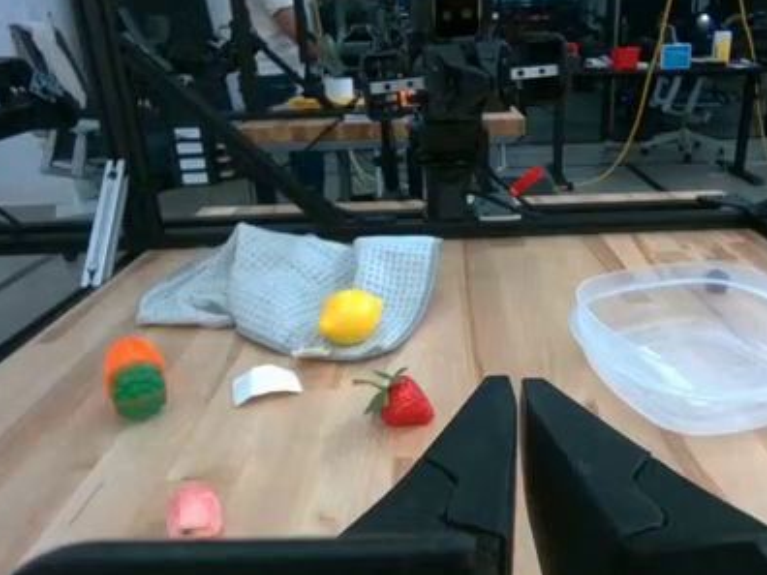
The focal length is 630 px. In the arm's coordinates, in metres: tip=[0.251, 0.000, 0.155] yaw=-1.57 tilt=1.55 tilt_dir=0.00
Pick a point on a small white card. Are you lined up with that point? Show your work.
Small white card: at (270, 378)
Going straight down, the gripper lands: below the image
Offset right in the image ≈ -0.157 m
Offset up in the image ≈ 0.301 m
Image right, in the arm's axes = (cos(yaw), sin(yaw)) = (cos(-1.57), sin(-1.57)) = (0.001, -1.000)
Image up, in the arm's axes = (-sin(yaw), cos(yaw)) = (1.000, 0.001)
Move = offset right · image right + offset up · image up = -0.157 · (0.001, -1.000) + 0.301 · (1.000, 0.001) = (0.301, 0.157) m
Target = tip + move = (0.251, 0.000) + (0.301, 0.157) = (0.552, 0.157) m
Distance to move = √(0.301² + 0.157²) = 0.339 m
Lined up (within 0.02 m)? 0.339 ≥ 0.02, so no
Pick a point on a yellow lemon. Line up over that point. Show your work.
Yellow lemon: at (355, 306)
Going straight down, the gripper lands: below the image
Offset right in the image ≈ -0.103 m
Offset up in the image ≈ 0.360 m
Image right, in the arm's axes = (cos(yaw), sin(yaw)) = (cos(-1.57), sin(-1.57)) = (0.001, -1.000)
Image up, in the arm's axes = (-sin(yaw), cos(yaw)) = (1.000, 0.001)
Move = offset right · image right + offset up · image up = -0.103 · (0.001, -1.000) + 0.360 · (1.000, 0.001) = (0.360, 0.103) m
Target = tip + move = (0.251, 0.000) + (0.360, 0.103) = (0.611, 0.103) m
Distance to move = √(0.360² + 0.103²) = 0.374 m
Already lined up (within 0.02 m)? 0.374 ≥ 0.02, so no
